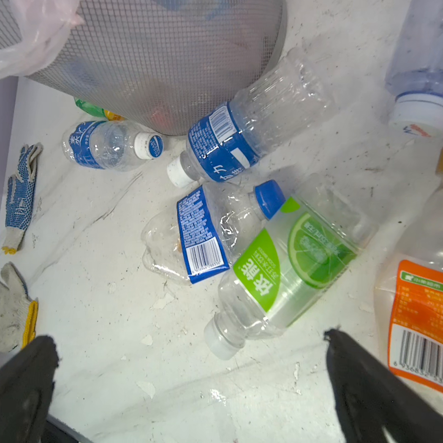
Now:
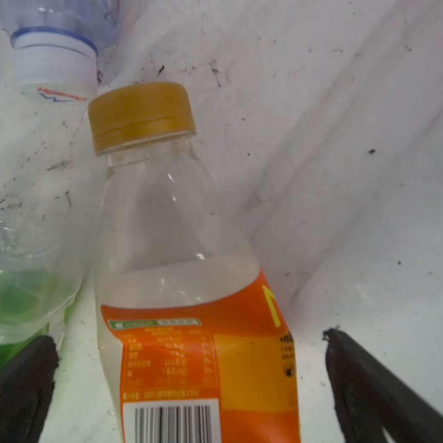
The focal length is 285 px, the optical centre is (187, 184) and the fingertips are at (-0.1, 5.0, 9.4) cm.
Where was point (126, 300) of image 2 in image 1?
[426, 263]
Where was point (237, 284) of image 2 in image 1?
out of view
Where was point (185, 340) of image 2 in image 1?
out of view
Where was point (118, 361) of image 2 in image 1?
[391, 300]
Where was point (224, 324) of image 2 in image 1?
out of view
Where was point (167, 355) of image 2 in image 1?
[433, 315]
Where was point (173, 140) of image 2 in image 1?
out of view
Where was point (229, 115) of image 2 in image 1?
out of view
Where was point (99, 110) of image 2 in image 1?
out of view
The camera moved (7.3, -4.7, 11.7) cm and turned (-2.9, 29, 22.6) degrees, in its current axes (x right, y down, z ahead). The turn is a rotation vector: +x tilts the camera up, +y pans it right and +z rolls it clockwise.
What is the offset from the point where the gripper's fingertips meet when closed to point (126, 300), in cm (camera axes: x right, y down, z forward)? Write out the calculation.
In image 1: (426, 263)
Lens distortion: small
Without the rotation = (426, 263) rotated by (2.9, -29, -22.6) degrees = (250, 181)
Shift in x = 250 - 126 = 124 px
Pixels from centre = 250 - 187 = 63 px
Depth = (focal length * move right - pixels from centre * move ahead) / shift = (285 * 7.3 - 63 * 11.7) / 124 = (2080.5 - 737.1) / 124 = 1343.4 / 124 = 10.8 cm
Right of the camera ≈ -2.3 cm
Down from the camera ≈ 4.1 cm
Offset = (right, down, depth) - fingertips = (-2.3, 4.1, 10.8) - (-0.1, 5.0, 9.4) = (-2.2, -0.9, 1.4) cm
Between the fingers? no
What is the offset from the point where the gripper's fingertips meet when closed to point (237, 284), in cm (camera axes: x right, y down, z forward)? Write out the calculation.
In image 1: out of view, so can't triangulate
Depth ≈ 10.1 cm
Right of the camera ≈ 1.8 cm
Down from the camera ≈ 3.3 cm
Offset = (right, down, depth) - fingertips = (1.8, 3.3, 10.1) - (-0.1, 5.0, 9.4) = (1.9, -1.7, 0.7) cm
Between the fingers? maybe
